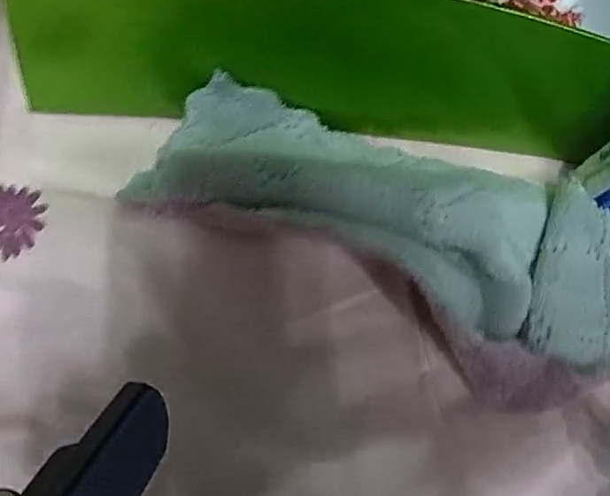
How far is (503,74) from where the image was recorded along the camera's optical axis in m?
0.157

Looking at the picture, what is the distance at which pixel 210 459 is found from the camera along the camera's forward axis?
13.2 cm

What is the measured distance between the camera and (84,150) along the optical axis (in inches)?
6.42

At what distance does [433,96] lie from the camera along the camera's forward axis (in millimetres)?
169

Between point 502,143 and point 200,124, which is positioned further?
point 502,143

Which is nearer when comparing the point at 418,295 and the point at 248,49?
the point at 248,49

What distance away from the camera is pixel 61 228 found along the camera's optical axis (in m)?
0.151

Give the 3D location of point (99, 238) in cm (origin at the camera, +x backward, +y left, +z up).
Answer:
(-15.3, 6.1, 0.2)

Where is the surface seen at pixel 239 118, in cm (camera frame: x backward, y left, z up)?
(-16.1, 2.0, 3.9)

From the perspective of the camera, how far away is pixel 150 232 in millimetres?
157

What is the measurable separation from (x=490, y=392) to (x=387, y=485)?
0.045 metres

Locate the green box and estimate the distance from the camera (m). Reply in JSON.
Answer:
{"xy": [309, 54], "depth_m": 0.148}

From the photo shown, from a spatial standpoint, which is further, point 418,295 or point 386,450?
point 418,295

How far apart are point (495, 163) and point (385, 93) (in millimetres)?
60

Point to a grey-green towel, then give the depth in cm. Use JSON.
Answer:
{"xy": [397, 222], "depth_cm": 14.6}

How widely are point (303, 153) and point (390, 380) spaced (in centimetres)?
7.3

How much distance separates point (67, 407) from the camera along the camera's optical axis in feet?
0.428

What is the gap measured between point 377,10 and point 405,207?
0.054m

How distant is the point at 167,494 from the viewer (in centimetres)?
12.5
